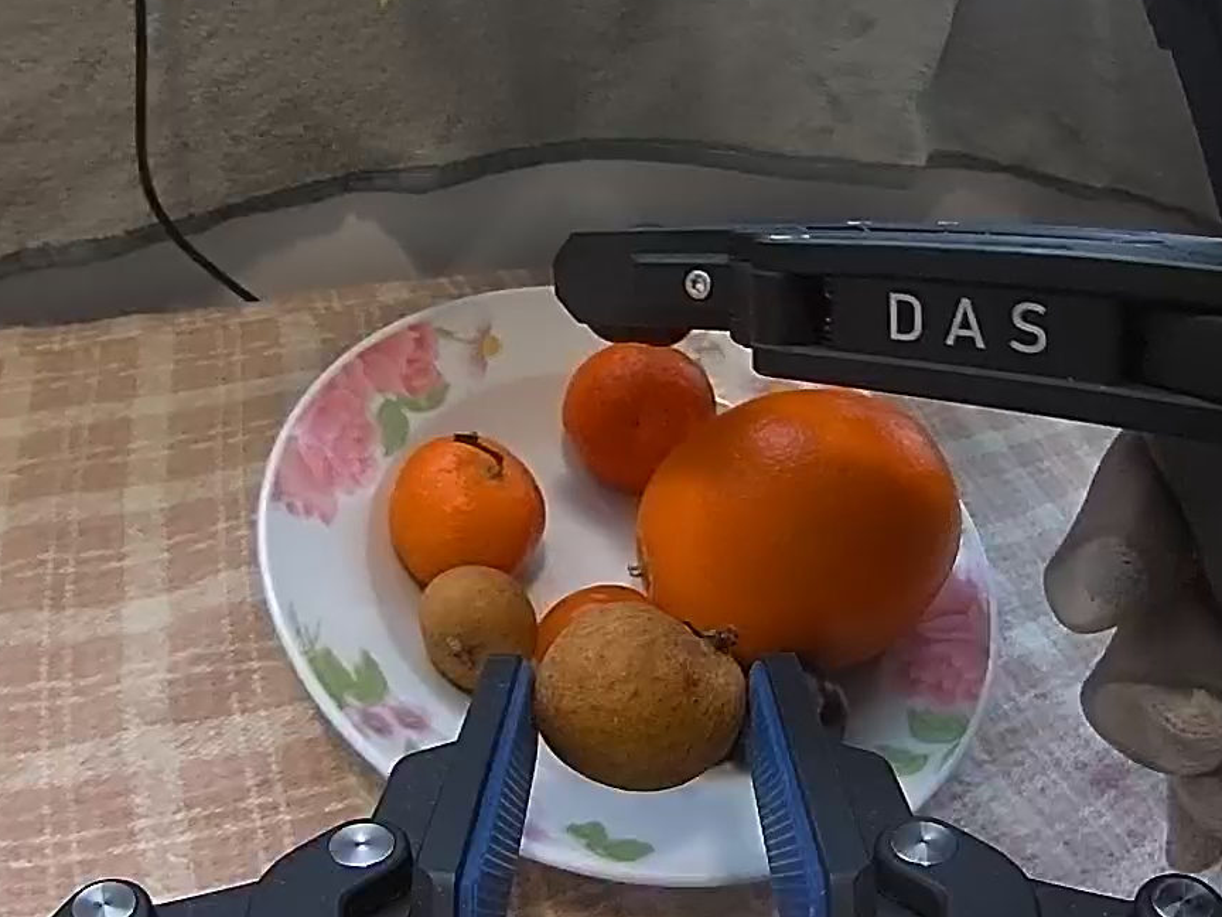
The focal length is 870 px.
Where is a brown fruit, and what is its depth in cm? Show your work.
Pixel: (642, 698)
Edges: (547, 655), (730, 747)
Size in the image = sqrt((730 - 547)^2 + (747 - 655)^2) = 205 px
Real size ≈ 2.8 cm
Distance from the camera = focal length * real size / size in the image = 870 * 2.8 / 205 = 11.9 cm
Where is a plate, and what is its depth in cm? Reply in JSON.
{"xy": [321, 563], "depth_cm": 17.8}
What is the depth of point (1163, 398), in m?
0.081
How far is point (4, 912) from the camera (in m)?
0.123
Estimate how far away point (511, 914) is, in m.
0.158
